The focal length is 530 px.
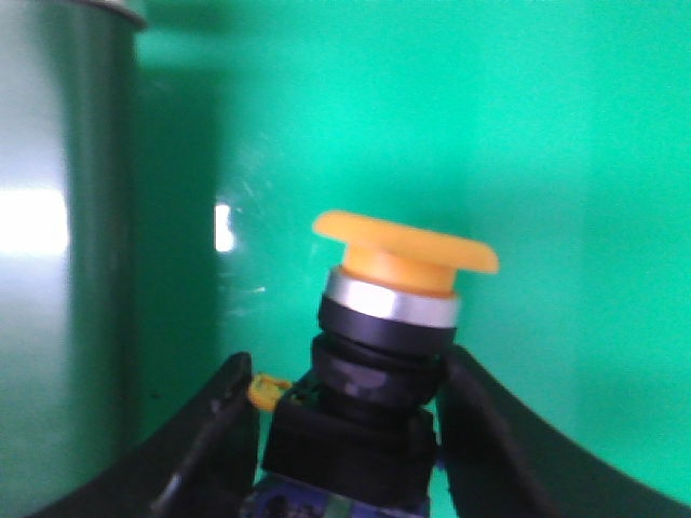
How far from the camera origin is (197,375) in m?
0.176

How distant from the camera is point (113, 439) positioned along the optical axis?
0.115 meters

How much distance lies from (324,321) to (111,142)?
0.058 meters

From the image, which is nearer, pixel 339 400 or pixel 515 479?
pixel 515 479

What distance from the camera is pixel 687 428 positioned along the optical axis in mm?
192

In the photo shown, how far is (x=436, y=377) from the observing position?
10.4 centimetres

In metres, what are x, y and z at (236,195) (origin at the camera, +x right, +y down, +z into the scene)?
(-0.034, -0.017, 0.174)

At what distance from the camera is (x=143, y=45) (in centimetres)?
16.9

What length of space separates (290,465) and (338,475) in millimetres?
21

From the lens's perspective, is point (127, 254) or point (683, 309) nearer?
point (127, 254)

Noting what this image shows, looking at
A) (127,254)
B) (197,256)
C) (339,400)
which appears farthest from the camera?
(197,256)

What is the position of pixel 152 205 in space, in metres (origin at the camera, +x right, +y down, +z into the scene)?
(-0.061, -0.013, 0.171)

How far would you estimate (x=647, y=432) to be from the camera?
19.1cm

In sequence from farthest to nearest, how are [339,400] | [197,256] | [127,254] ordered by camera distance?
[197,256] → [127,254] → [339,400]

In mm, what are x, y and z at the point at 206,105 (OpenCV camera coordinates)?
(-44, -45, 172)

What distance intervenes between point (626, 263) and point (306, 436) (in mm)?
153

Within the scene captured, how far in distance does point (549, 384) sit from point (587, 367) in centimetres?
1.5

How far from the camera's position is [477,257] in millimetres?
106

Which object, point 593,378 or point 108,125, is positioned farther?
point 593,378

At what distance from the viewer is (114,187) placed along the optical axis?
113mm

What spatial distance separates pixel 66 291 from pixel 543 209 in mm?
149

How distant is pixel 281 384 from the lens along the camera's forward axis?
3.99 inches

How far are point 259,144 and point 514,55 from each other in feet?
0.299
